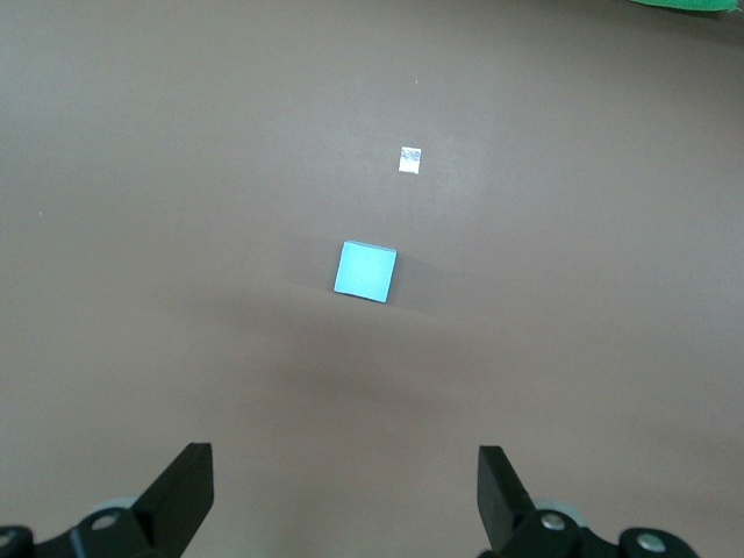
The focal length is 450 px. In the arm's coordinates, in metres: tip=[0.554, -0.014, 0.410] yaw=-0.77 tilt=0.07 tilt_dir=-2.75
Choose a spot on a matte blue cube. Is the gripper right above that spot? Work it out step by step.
Matte blue cube: pixel (365, 266)
Where the gripper would land: (375, 289)
Offset right in the image ≈ -0.011 m
Offset up in the image ≈ 0.027 m
Image right, in the arm's axes = (cos(yaw), sin(yaw)) = (cos(-0.77), sin(-0.77)) = (0.718, -0.696)
Image up, in the arm's axes = (-sin(yaw), cos(yaw)) = (0.696, 0.718)
Move = offset right * image right + offset up * image up = -0.011 * (0.718, -0.696) + 0.027 * (0.696, 0.718) = (0.011, 0.027) m
Goal = tip + move = (0.554, -0.014) + (0.011, 0.027) = (0.565, 0.013) m
Distance to move = sqrt(0.011^2 + 0.027^2) = 0.029 m
Lined up (within 0.02 m)? 0.029 >= 0.02, so no
